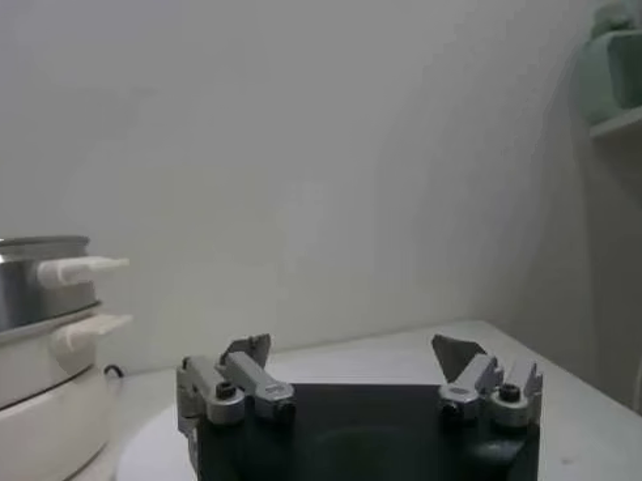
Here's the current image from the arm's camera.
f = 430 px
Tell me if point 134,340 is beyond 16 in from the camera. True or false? True.
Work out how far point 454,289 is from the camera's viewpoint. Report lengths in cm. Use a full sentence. From the viewpoint of this photo, point 454,289 is 71.0 cm away.
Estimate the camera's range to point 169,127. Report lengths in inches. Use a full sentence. The camera sees point 169,127 at a depth of 27.4 in.
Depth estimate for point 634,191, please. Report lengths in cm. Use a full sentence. The distance between the lens and point 634,191 is 73.2 cm.
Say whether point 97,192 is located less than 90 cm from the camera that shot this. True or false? True.
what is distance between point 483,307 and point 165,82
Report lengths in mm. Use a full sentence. The direct distance between point 483,307 and point 165,82 works out to 632 mm.
